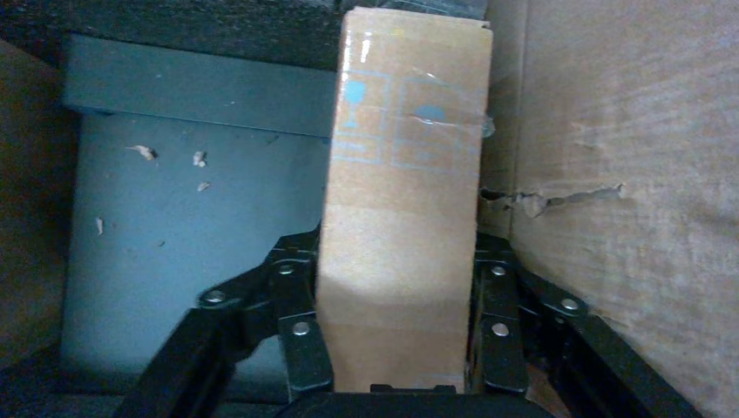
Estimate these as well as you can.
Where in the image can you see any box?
x=405, y=199

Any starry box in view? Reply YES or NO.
NO.

